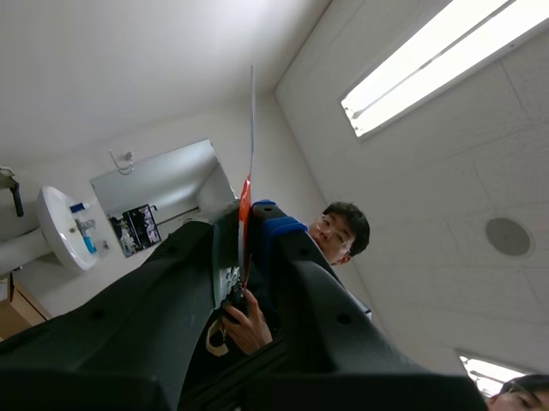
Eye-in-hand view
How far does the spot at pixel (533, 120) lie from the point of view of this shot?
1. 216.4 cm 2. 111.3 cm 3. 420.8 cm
2.
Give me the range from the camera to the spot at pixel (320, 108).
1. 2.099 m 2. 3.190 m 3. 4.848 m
1.
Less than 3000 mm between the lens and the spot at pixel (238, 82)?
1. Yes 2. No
1.
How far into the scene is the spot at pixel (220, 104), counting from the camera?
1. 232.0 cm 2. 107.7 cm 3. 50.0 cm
1.
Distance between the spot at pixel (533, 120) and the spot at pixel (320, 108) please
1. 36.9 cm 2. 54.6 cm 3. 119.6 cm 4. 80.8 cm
3.
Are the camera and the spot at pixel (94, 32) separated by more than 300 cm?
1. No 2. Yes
1.
